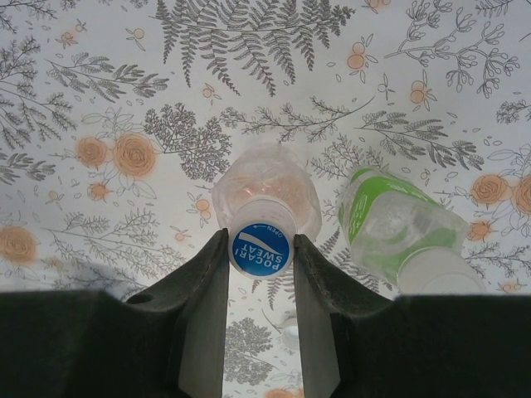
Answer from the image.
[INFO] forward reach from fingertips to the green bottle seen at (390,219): 2.5 cm.
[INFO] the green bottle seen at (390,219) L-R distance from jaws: 6.9 cm right.
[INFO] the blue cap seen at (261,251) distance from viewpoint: 13.3 cm.
